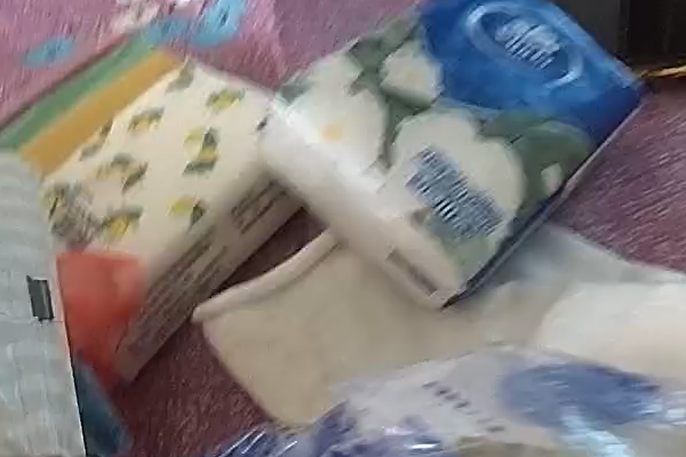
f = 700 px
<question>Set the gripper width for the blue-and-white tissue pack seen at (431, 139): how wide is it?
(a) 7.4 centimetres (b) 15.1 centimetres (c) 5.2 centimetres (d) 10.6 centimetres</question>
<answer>c</answer>
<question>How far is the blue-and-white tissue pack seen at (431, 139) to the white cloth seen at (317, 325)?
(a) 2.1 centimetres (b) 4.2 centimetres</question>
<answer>b</answer>
